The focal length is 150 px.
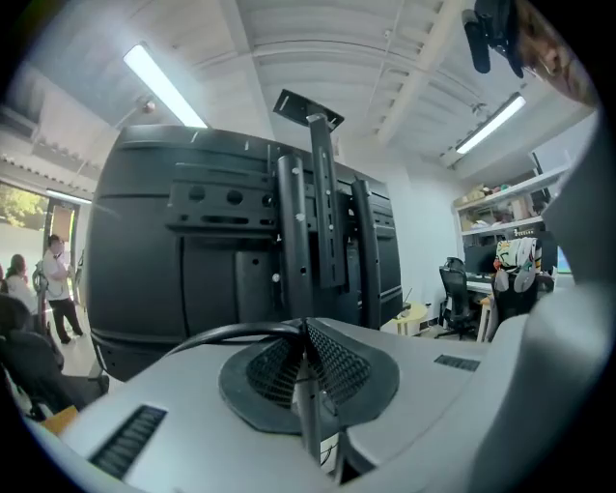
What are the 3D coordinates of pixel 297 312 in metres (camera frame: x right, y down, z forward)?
(-0.017, 0.114, 0.238)

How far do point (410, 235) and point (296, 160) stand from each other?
202.9cm

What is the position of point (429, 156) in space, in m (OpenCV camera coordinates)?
(2.273, -1.673, 1.990)

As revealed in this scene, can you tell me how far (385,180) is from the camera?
5.856ft

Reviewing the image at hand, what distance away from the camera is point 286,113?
426mm

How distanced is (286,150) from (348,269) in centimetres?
44.1

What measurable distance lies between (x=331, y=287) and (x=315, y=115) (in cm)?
52.4

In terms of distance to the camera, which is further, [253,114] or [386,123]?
[386,123]

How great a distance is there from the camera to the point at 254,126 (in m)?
1.418

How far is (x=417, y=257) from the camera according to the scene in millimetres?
1706

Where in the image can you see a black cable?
(220, 336)

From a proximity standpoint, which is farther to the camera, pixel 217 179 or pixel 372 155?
pixel 372 155

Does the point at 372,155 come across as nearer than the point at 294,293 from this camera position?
No

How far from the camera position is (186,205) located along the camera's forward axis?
199 millimetres

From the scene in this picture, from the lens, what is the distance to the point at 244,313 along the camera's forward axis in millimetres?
282

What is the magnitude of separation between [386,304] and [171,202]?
739mm

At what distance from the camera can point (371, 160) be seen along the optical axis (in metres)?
1.812

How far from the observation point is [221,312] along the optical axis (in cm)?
27.6
